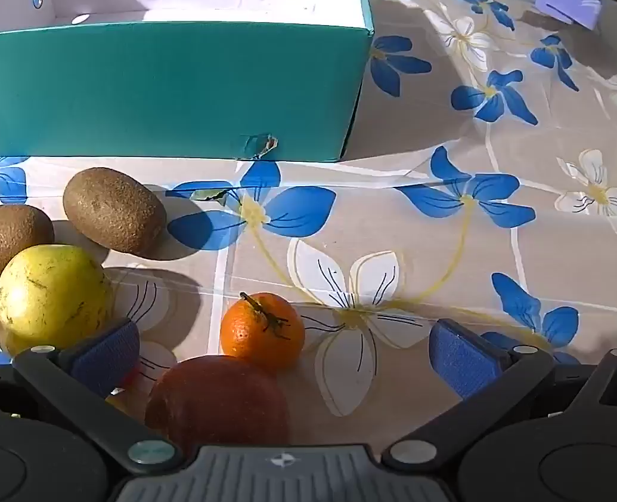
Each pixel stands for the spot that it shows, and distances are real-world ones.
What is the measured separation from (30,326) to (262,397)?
0.356ft

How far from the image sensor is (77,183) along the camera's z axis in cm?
23.0

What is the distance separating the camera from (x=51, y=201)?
260 mm

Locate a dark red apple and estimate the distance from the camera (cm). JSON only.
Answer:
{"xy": [216, 399], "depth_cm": 16.4}

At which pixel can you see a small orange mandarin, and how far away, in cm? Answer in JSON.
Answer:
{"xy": [262, 330], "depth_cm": 20.2}

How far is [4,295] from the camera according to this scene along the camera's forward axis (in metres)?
0.17

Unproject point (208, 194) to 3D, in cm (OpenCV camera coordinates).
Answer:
(-6.4, -3.6, 27.9)

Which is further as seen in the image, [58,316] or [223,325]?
[223,325]

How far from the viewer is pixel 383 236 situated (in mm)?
281

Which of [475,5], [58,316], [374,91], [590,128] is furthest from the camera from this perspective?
[475,5]

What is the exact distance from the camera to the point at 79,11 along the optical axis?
0.37 m

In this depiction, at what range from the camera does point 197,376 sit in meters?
0.17

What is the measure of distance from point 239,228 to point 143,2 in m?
0.28

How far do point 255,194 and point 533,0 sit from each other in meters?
0.56

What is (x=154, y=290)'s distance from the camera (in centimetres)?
24.2

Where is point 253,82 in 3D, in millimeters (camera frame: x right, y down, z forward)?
(-31, -95, 238)

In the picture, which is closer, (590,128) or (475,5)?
(590,128)

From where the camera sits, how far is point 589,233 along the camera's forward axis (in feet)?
1.02

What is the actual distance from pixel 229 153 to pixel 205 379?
0.17m
